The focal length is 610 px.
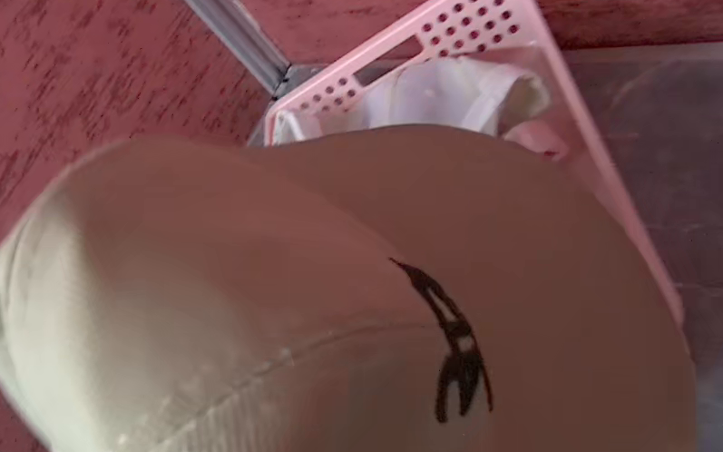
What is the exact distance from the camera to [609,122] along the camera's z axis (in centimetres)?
47.7

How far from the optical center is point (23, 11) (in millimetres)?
614

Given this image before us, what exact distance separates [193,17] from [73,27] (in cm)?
15.9

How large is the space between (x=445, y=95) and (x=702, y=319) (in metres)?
0.237

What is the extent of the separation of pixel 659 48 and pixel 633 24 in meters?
0.027

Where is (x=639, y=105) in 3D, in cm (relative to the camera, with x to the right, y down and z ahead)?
(19.5, -8.2, 46.9)

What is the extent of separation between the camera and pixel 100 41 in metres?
0.679

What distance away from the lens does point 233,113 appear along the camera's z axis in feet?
2.704

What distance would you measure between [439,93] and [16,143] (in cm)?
46.0

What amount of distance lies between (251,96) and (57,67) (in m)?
0.270

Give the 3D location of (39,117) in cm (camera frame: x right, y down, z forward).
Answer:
(-36.5, -11.4, 64.2)

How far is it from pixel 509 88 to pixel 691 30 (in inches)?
6.31

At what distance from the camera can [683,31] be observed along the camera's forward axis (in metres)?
0.494

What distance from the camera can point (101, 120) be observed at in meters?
0.693

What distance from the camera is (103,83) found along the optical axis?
2.260 feet

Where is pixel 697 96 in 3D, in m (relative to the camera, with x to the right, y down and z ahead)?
(0.224, -0.083, 0.448)

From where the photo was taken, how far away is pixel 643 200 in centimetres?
43.0

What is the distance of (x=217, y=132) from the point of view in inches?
31.92
